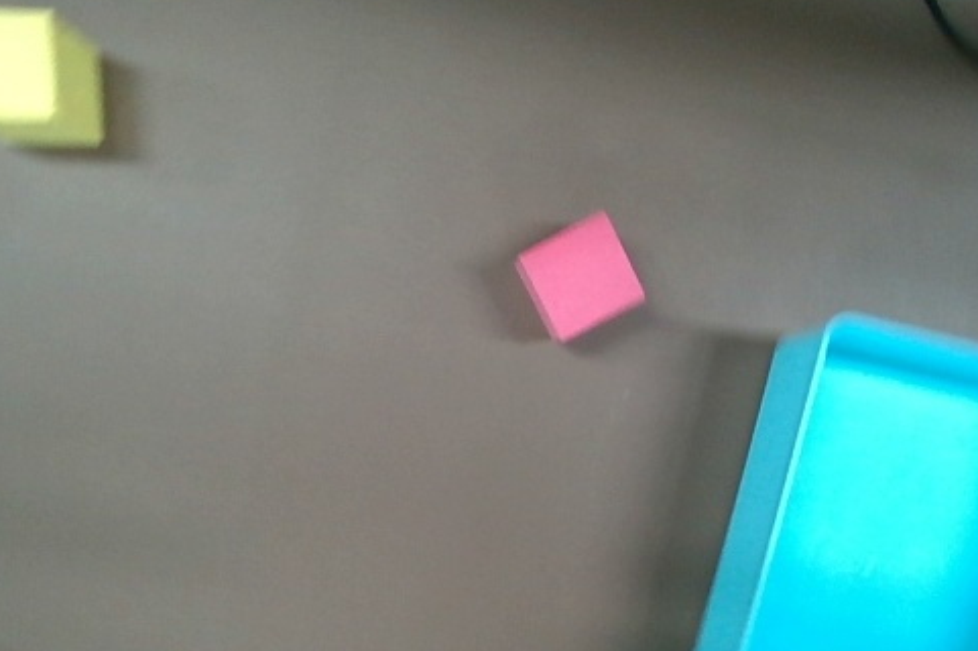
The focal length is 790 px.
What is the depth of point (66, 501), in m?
0.55
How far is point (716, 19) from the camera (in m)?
0.53
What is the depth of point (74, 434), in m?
0.55
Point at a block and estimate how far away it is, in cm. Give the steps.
Location: (17, 70)
Edge pixels: (15, 143), (20, 9)
Apparent size = √((20 - 15)² + (143 - 9)²) = 134 px
True size ≈ 8.3 cm
Depth = focal length · true size / apparent size = 790 · 8.3 / 134 = 48.9 cm
